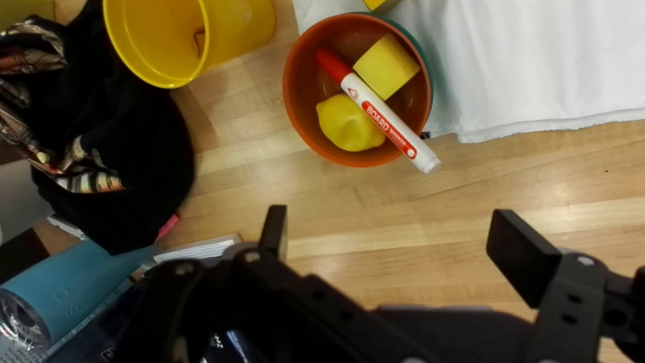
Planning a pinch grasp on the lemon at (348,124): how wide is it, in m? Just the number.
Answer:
0.056
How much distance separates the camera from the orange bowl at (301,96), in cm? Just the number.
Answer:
31.9
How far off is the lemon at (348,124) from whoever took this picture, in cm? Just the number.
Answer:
29.8
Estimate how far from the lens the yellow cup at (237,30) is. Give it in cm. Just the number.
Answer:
28.0
